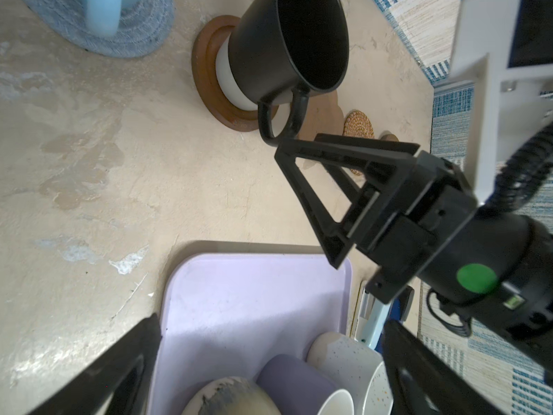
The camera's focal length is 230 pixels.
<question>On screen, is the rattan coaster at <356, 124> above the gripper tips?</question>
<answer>yes</answer>
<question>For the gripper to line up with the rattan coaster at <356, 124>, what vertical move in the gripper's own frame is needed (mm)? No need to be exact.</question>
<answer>11 up</answer>
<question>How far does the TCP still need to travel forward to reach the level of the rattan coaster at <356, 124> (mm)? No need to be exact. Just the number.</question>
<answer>363</answer>
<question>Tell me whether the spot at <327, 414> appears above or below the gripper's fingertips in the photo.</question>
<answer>below</answer>
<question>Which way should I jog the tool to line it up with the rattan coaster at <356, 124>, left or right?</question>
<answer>right</answer>
